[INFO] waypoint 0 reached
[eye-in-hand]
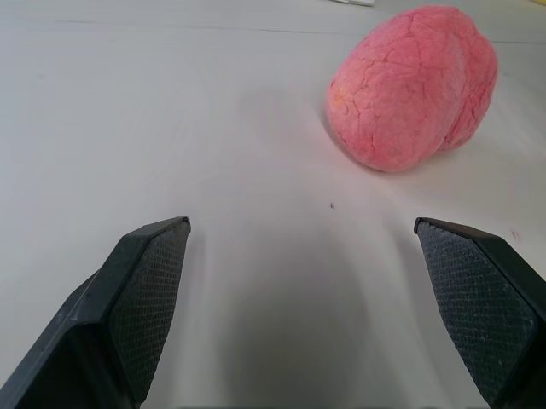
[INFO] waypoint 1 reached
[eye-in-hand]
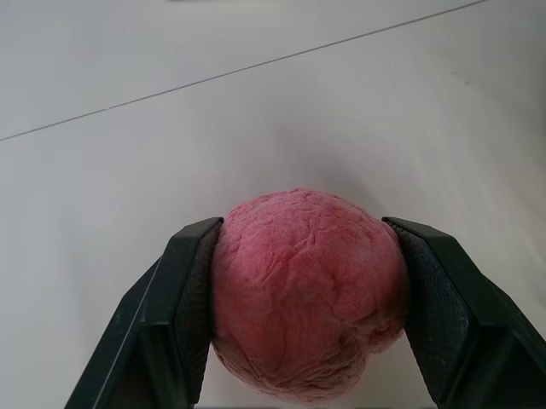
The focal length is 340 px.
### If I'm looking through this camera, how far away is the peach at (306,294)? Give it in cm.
6.9 cm

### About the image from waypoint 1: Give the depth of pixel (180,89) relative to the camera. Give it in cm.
20.1 cm

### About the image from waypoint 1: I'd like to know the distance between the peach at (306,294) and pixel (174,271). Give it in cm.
2.7 cm

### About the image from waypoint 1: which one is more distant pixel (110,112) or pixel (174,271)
pixel (110,112)

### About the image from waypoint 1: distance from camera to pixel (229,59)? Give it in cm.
21.0 cm

